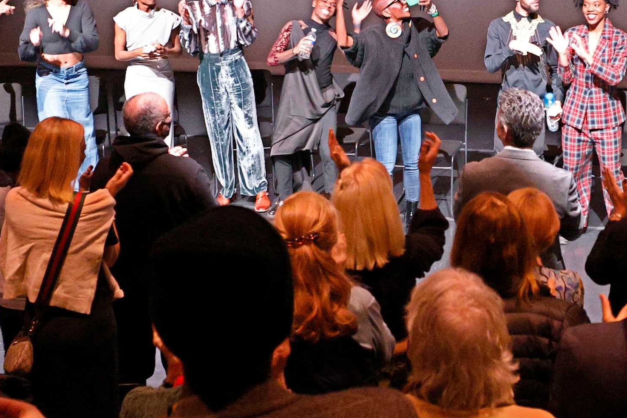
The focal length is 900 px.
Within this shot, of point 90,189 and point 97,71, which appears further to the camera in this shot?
point 97,71

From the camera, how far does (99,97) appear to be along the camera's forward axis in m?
8.04

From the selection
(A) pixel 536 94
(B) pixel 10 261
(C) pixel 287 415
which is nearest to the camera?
(C) pixel 287 415

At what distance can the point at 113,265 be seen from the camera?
3469 millimetres

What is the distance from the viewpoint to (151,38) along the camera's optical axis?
6.36 metres

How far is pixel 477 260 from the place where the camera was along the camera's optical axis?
2316mm

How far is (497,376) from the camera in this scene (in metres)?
1.67

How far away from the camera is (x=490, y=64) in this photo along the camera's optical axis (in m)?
5.84

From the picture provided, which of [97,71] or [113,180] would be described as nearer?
[113,180]

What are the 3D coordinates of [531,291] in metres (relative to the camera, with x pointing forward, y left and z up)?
(2.32, -0.57, -0.22)

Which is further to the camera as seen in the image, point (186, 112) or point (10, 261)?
point (186, 112)

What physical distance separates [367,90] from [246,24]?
1.03m

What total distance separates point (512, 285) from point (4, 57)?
792 cm

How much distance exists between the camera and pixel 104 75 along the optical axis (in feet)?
28.2

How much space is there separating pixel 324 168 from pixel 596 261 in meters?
3.46

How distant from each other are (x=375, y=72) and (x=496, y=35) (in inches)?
34.4

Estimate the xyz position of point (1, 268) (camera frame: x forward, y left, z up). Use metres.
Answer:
(2.89, 0.94, -0.18)

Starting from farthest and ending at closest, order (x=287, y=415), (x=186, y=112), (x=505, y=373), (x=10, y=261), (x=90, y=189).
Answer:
(x=186, y=112), (x=90, y=189), (x=10, y=261), (x=505, y=373), (x=287, y=415)

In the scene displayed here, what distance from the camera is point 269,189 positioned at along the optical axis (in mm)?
6881

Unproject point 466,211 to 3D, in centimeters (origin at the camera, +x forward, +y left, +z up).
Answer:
(237, -41, -1)

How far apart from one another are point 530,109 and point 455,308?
209cm

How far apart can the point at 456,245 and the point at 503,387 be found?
74 centimetres

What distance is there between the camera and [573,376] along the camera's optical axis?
1.92 m
